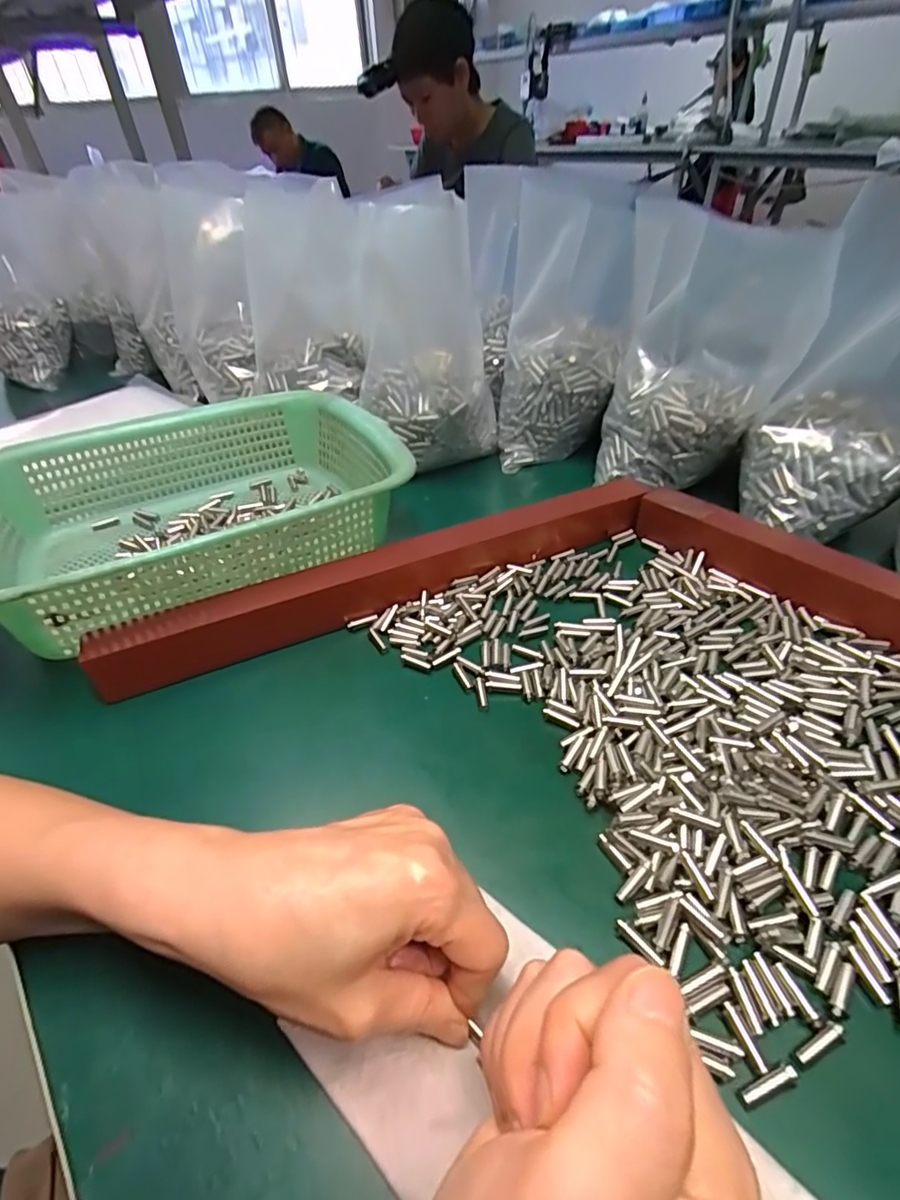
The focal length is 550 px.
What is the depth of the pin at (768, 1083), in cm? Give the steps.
Opposite edges: (740, 1101), (795, 1070)
Physical size: about 2.2 cm
Apparent size = sqrt((795 - 740)^2 + (1101 - 1070)^2) = 63 px
Distance = focal length * physical size / apparent size = 550 * 2.2 / 63 = 19.2 cm
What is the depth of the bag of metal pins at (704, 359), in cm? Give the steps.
Opposite edges: (725, 218), (681, 489)
Physical size: about 21.9 cm
Apparent size = sqrt((725 - 681)^2 + (489 - 218)^2) = 275 px
Distance = focal length * physical size / apparent size = 550 * 21.9 / 275 = 43.8 cm
